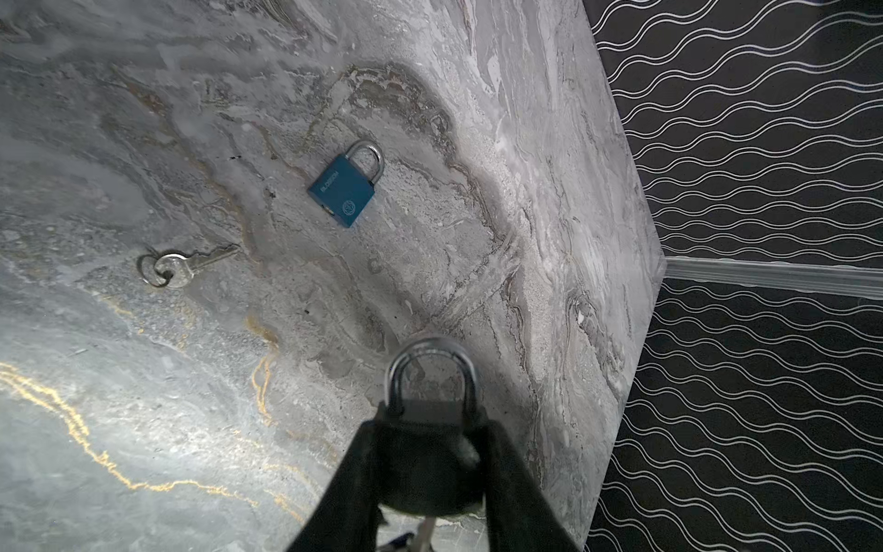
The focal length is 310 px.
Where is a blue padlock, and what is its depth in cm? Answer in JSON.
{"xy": [341, 190], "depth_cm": 22.0}
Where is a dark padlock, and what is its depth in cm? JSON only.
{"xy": [430, 476], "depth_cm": 7.3}
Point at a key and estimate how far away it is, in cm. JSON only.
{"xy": [173, 263], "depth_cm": 17.5}
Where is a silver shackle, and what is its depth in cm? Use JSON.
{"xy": [360, 144], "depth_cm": 24.0}
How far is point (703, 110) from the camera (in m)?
0.50
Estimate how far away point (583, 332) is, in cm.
49.5
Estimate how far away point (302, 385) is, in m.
0.23
